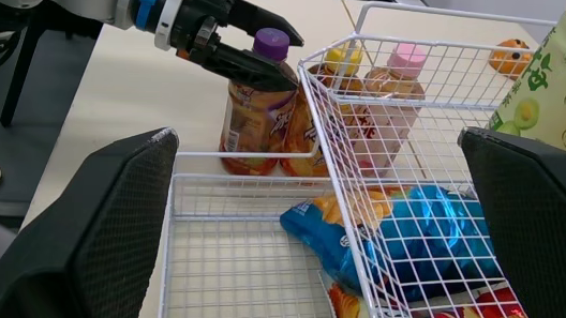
Side to side, the width of the cap located at (272, 43) is about three centimetres.
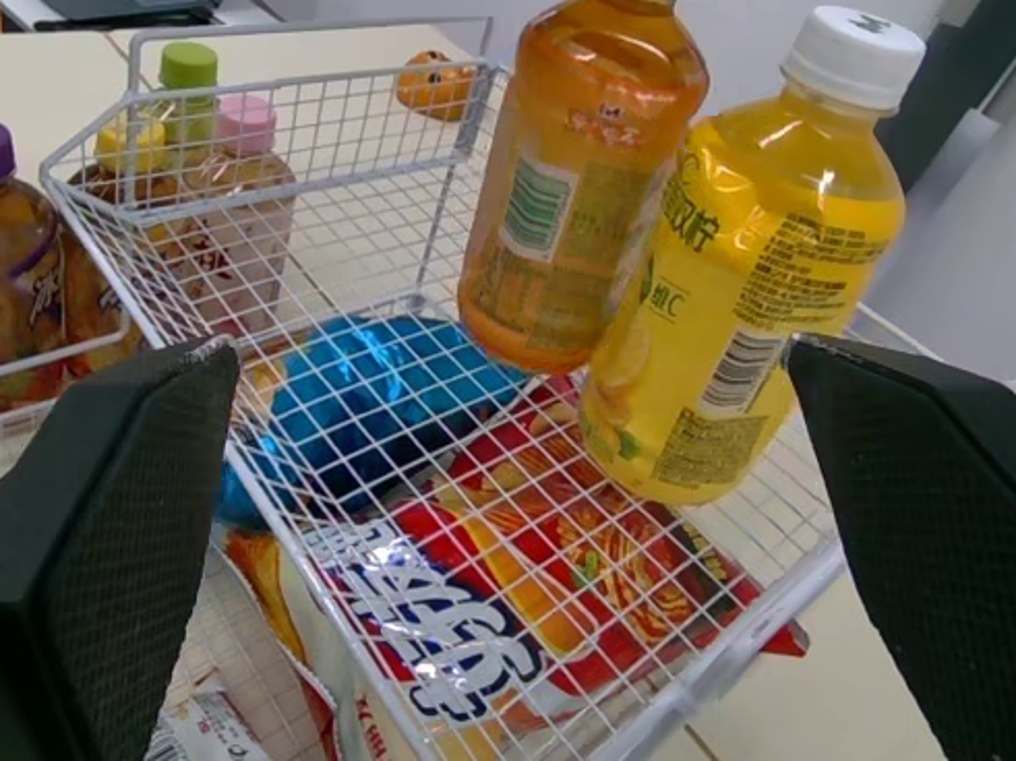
Side to side, the width of the yellow bottle located at (781, 203) is about six centimetres.
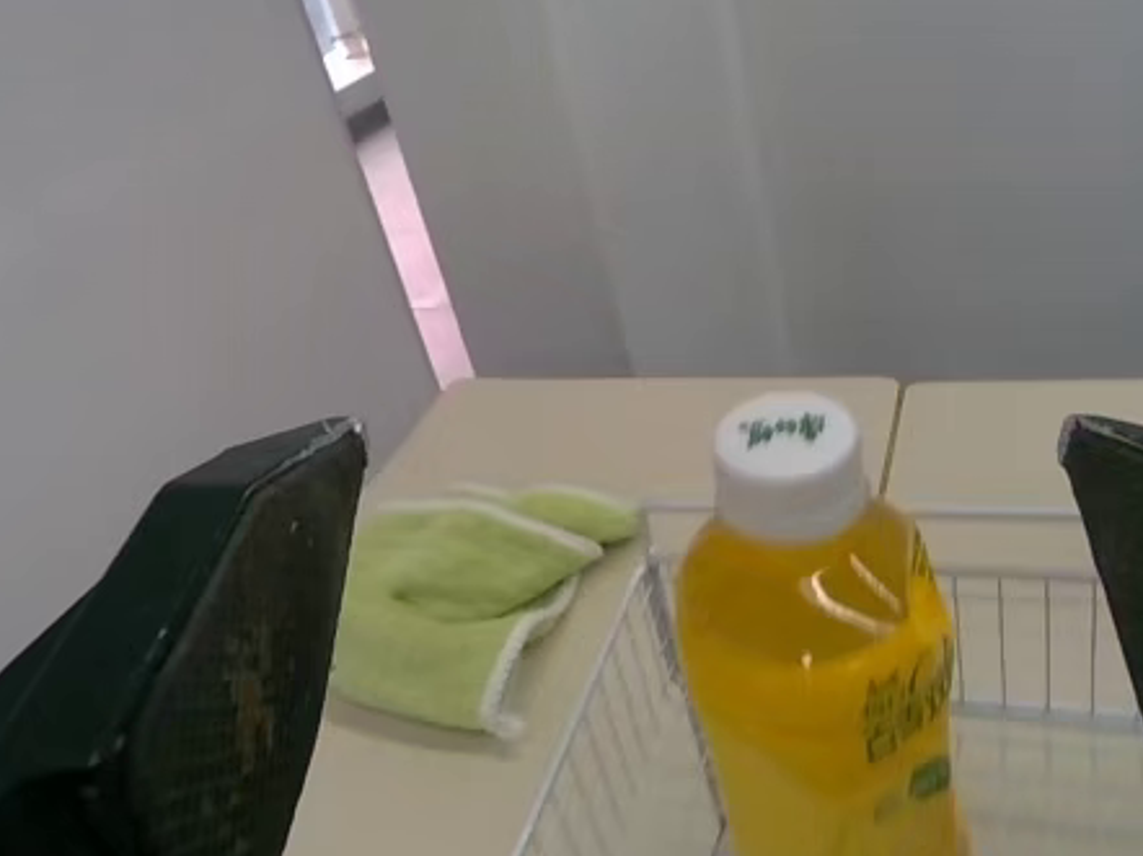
Side to side, the width of the white cap is about three centimetres.
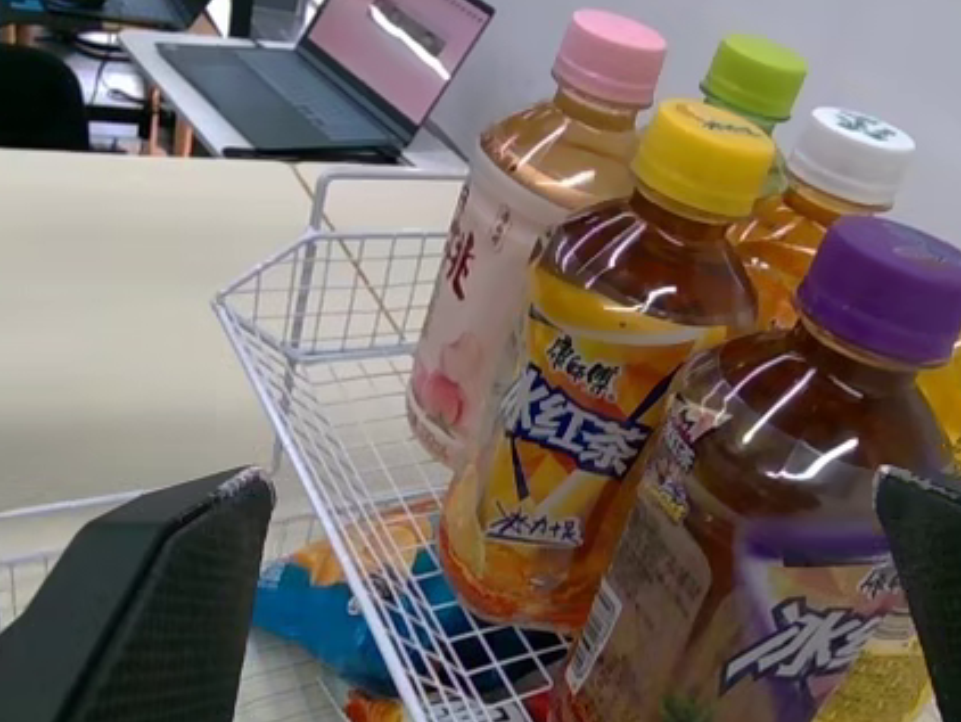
Side to side, the width of the yellow cap is about three centimetres.
